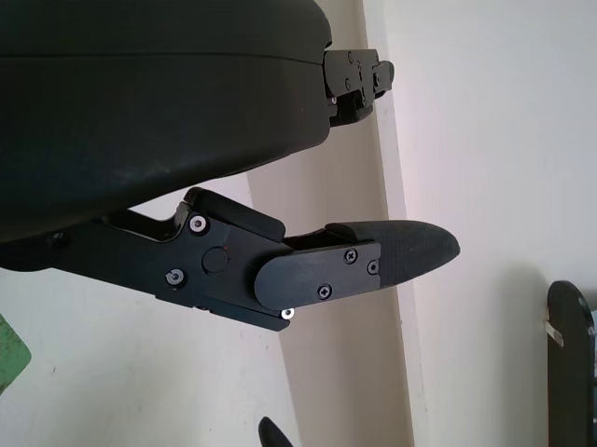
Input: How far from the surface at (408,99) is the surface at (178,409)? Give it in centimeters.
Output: Around 40.2 centimeters.
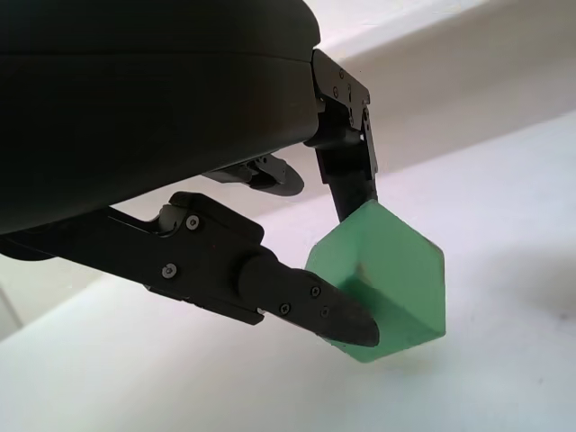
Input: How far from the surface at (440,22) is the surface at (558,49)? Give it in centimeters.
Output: Around 15.3 centimeters.
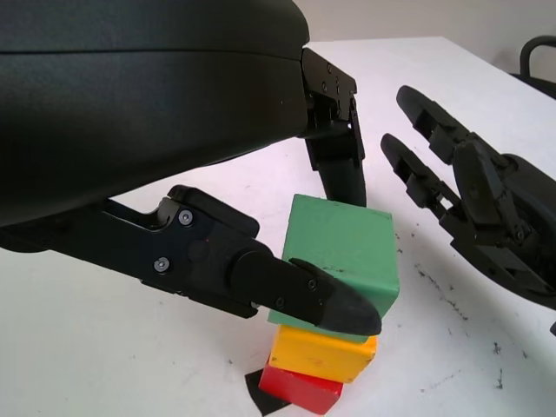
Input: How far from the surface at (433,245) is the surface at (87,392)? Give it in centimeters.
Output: Around 33.1 centimeters.
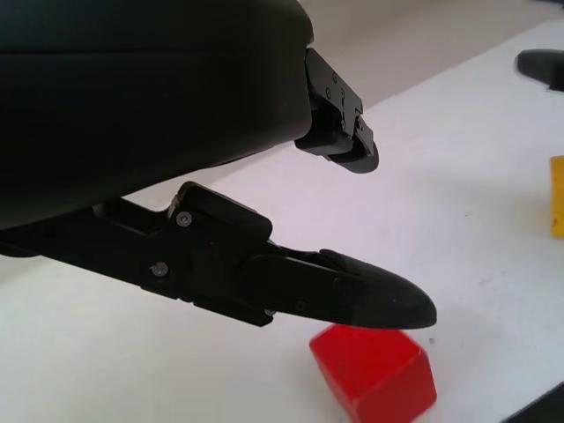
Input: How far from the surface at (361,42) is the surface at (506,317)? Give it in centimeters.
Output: Around 36.3 centimeters.
